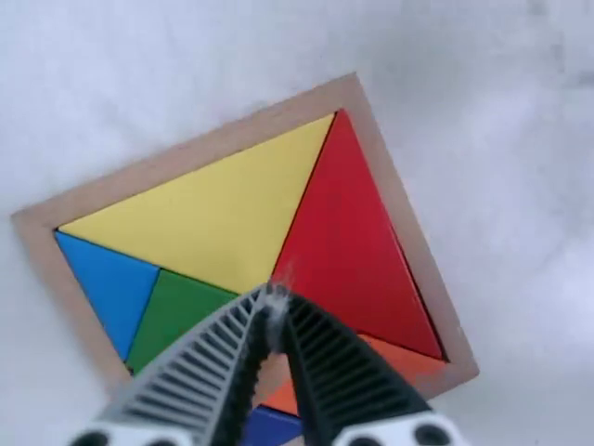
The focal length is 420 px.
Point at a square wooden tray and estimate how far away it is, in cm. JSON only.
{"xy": [376, 128], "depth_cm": 14.8}
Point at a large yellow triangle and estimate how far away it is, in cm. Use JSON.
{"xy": [213, 214], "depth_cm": 14.1}
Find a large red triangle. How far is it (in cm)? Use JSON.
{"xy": [348, 237], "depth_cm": 14.7}
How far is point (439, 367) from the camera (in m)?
0.15
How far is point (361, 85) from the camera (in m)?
0.15
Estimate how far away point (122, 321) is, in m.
0.14
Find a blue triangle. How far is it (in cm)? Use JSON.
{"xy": [111, 283], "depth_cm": 13.8}
